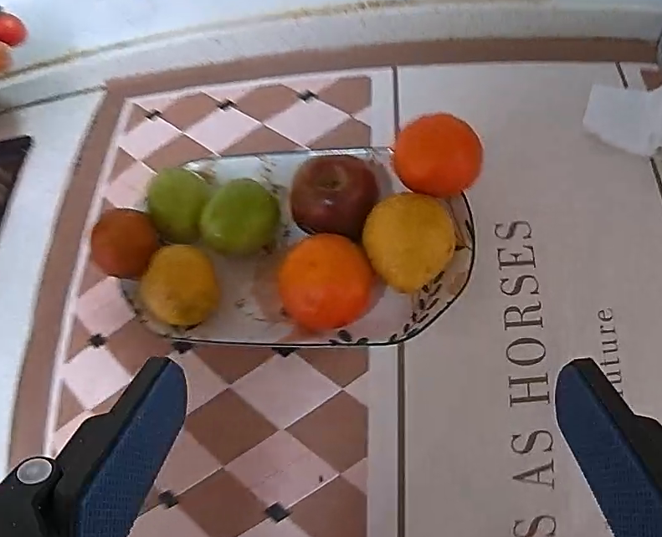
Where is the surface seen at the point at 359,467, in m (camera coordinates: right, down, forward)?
(0.017, 0.134, 0.330)

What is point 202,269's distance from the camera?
0.355 metres

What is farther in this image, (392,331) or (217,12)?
(217,12)

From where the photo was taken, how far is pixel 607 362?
0.323 metres

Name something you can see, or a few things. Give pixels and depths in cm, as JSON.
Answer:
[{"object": "crumpled tissue", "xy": [628, 120], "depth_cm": 38.5}, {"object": "oval patterned plate", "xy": [440, 308], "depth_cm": 33.6}, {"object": "dark red apple", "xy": [333, 195], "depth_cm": 34.7}]

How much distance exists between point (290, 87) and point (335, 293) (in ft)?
0.809

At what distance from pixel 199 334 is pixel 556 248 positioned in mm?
274

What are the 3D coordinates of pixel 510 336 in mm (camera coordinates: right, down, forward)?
(125, 49, 346)

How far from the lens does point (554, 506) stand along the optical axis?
0.960ft

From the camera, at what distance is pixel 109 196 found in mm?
466

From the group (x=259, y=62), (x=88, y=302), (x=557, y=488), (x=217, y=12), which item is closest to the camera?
(x=557, y=488)

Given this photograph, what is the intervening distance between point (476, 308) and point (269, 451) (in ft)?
0.583

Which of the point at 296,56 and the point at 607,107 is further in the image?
the point at 296,56

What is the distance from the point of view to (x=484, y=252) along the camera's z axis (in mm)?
376

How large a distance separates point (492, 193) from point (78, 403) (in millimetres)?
381

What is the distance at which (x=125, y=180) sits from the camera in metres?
0.470

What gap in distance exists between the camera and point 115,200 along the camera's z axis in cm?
46.2

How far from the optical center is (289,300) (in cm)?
33.9
